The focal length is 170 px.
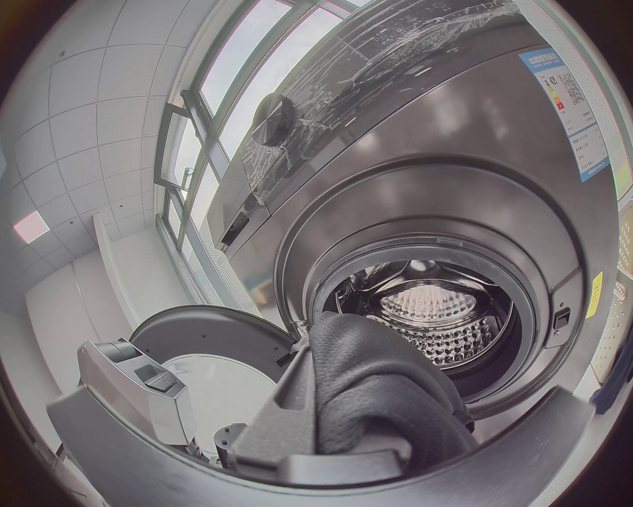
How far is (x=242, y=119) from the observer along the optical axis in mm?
1112

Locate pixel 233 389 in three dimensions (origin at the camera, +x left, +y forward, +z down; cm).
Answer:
(14.5, 22.8, 23.7)

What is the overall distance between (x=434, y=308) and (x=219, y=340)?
54.7 centimetres

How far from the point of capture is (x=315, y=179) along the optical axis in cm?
16.5

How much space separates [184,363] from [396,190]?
1.315ft

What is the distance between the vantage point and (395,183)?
133 mm

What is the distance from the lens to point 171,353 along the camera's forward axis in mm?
219

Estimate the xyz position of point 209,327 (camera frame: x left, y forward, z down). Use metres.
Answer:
(0.182, 0.245, 0.126)

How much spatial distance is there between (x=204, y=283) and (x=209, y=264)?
32.21 inches

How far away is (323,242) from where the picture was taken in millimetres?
204

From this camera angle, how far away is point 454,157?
9.6cm

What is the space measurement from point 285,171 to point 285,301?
21.6cm

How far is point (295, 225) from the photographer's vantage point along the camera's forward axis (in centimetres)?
20.8

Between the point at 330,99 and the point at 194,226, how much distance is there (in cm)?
293.3

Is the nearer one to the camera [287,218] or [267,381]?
[287,218]

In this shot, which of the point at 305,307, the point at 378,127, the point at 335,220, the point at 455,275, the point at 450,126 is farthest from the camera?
the point at 455,275

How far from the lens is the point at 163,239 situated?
2854mm

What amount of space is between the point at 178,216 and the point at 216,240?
2.857 m

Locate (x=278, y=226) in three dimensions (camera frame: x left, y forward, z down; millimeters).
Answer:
(51, 221, -35)

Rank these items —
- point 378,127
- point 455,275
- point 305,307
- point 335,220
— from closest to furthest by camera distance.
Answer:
point 378,127
point 335,220
point 305,307
point 455,275

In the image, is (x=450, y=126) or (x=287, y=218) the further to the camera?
(x=287, y=218)

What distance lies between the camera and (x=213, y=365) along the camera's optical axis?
235mm

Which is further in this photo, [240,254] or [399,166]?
[240,254]
